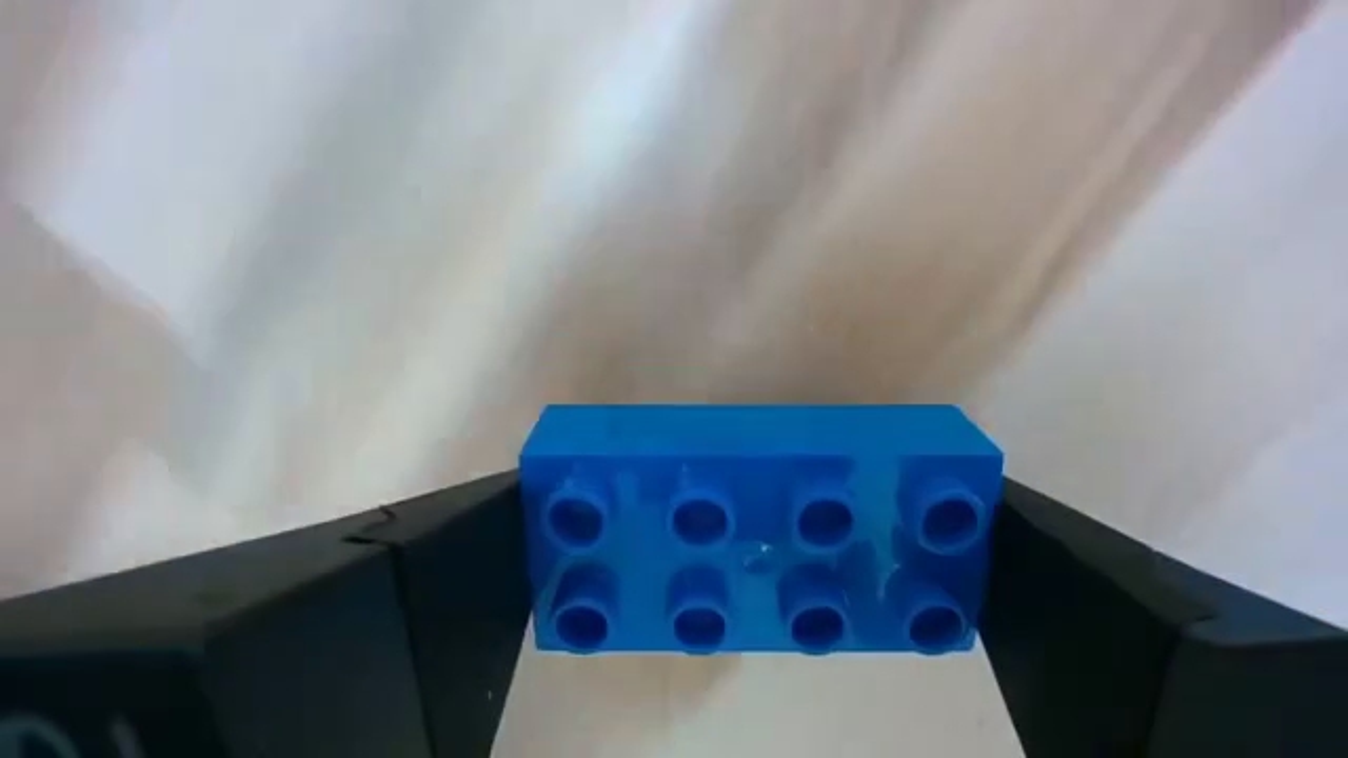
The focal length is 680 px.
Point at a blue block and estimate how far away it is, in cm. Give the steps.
Location: (750, 527)
Edge pixels: (529, 530), (988, 530)
Apparent size = 988 - 529 = 459 px
True size: about 6.2 cm
Depth = focal length * true size / apparent size = 680 * 6.2 / 459 = 9.2 cm
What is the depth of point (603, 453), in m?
0.094
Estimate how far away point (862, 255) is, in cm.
12.7
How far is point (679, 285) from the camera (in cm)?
13.2
